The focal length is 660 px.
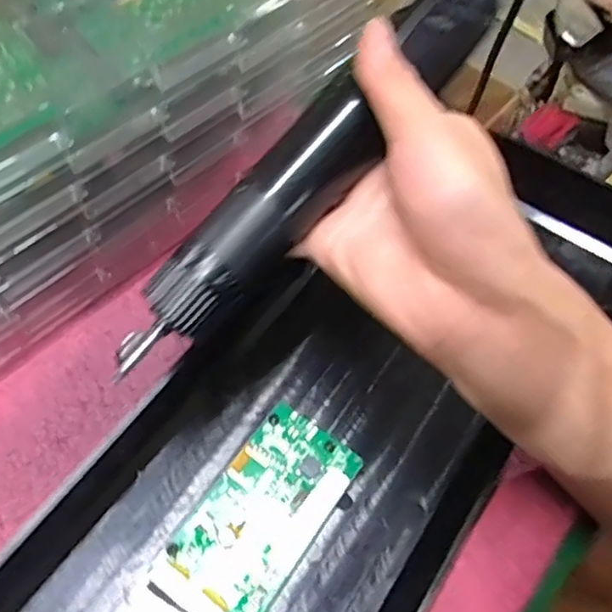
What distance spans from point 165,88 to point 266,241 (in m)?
0.090

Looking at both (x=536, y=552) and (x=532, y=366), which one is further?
(x=536, y=552)

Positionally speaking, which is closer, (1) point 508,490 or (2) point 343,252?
(2) point 343,252

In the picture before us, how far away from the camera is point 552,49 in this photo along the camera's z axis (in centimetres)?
131.4

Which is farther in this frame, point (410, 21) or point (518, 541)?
point (518, 541)

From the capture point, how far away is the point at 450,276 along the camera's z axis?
0.768 ft

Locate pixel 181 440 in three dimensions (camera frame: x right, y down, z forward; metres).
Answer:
(-0.058, 0.062, 0.308)

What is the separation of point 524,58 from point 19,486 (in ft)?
5.010

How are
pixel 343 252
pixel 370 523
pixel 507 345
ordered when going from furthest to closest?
pixel 370 523 > pixel 343 252 > pixel 507 345

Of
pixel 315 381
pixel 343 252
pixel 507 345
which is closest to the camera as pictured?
pixel 507 345

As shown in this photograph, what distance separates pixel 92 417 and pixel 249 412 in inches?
2.94

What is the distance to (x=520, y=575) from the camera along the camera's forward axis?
0.980 feet

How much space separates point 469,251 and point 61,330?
0.211 metres

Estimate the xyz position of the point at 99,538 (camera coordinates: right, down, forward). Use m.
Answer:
(-0.088, 0.099, 0.284)

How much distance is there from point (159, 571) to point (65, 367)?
0.111 m

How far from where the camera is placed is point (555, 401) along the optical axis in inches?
9.78

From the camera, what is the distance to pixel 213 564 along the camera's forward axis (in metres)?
0.277

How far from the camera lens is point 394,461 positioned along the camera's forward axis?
1.041 ft

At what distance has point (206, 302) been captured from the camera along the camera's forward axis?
0.840ft

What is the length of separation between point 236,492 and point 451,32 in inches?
8.54

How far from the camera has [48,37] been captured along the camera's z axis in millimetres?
312

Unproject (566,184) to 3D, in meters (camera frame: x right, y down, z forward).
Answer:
(0.148, -0.069, 0.383)

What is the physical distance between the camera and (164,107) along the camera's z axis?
0.977 feet
